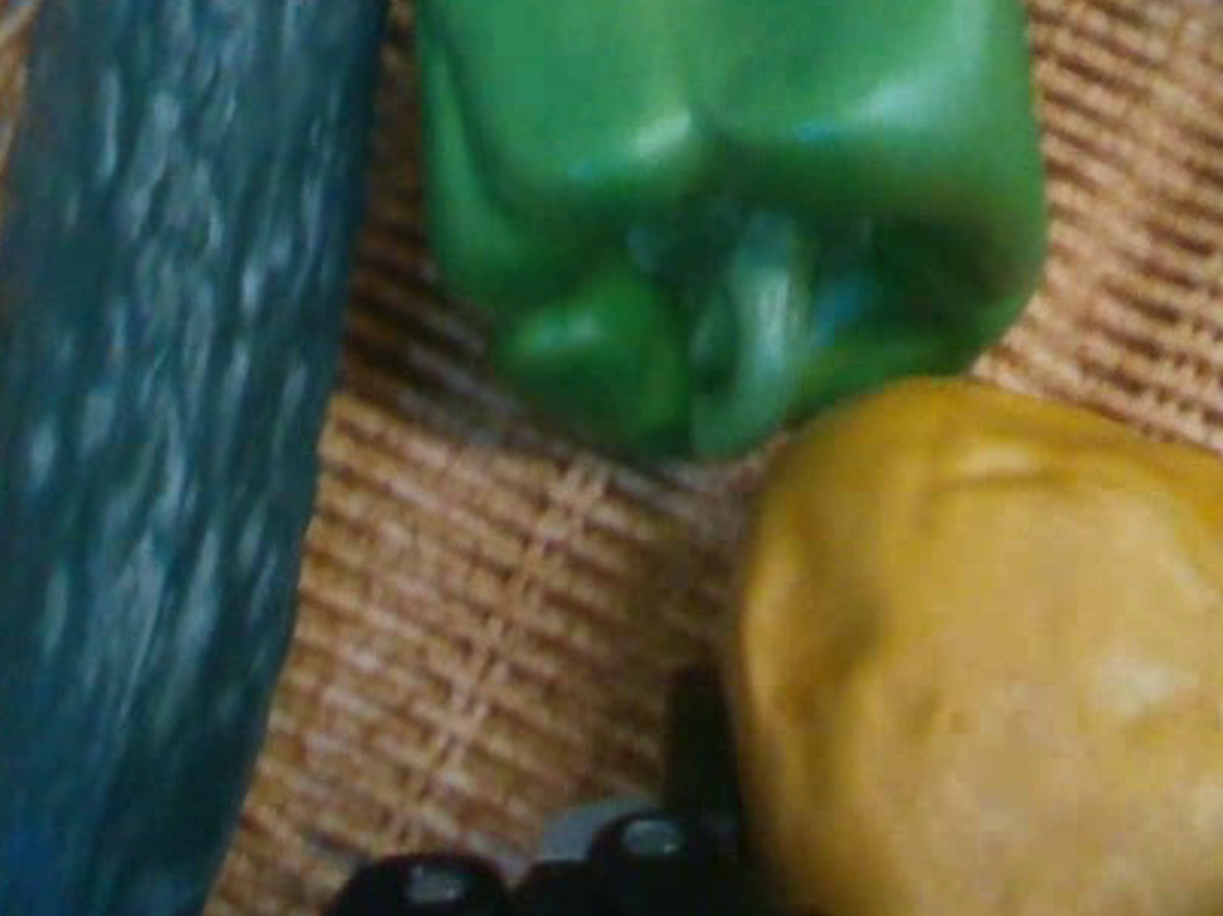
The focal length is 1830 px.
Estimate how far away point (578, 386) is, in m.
0.20
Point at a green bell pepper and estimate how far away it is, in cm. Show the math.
Pixel: (717, 53)
Edges: (423, 100), (1028, 59)
Size in pixels = √((1028 − 423)² + (100 − 59)²) = 606 px
Actual size ≈ 6.0 cm
Depth = focal length × actual size / size in pixels = 1830 × 6.0 / 606 = 18.1 cm
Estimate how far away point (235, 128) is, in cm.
18.2
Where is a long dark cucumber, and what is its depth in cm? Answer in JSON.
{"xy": [159, 474], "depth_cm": 17.9}
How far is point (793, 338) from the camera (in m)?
0.20
